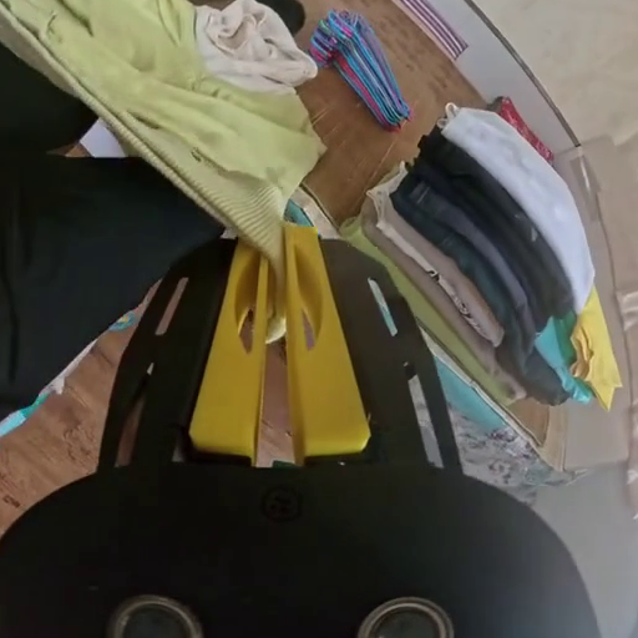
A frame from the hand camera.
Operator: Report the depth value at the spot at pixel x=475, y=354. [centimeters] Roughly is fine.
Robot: 76
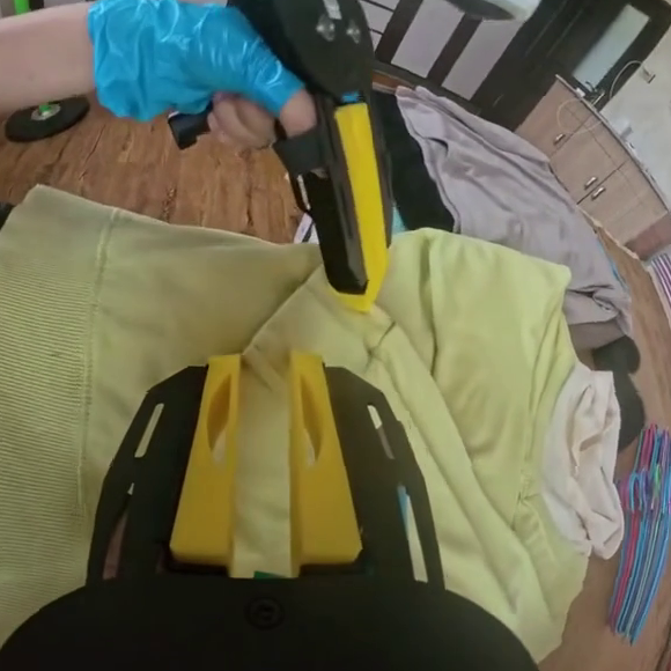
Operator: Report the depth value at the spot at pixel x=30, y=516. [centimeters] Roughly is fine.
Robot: 9
